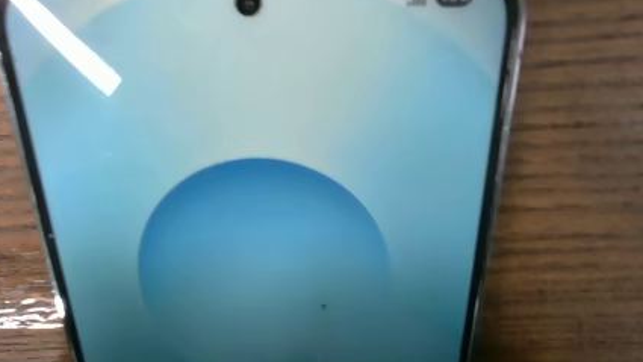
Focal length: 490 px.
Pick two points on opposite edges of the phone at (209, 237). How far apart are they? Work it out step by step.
Physical size: about 7.5 cm
Edge pixels: (46, 237), (487, 237)
Size in pixels = 487 - 46 = 441 px
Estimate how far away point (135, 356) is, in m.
0.092
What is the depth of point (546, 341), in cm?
9.5
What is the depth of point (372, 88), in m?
0.072
